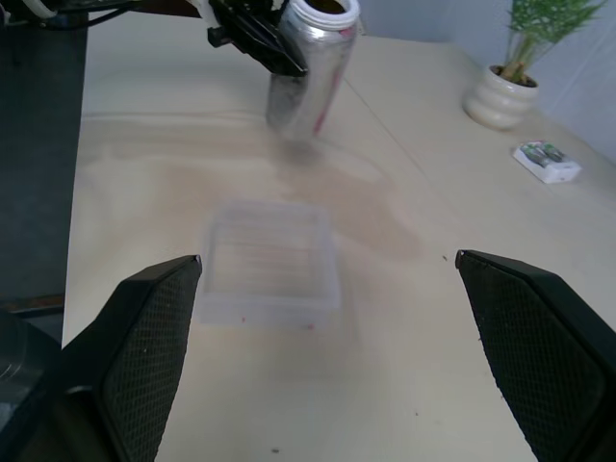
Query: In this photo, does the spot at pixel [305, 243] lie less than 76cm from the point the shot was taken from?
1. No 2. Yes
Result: 2.
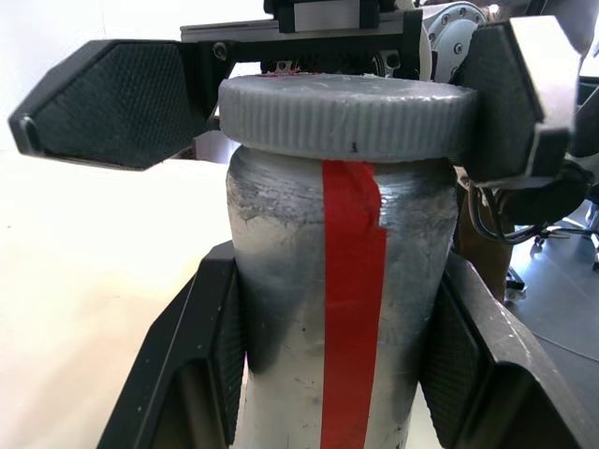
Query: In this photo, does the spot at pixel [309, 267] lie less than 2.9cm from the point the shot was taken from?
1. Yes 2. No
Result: 2.
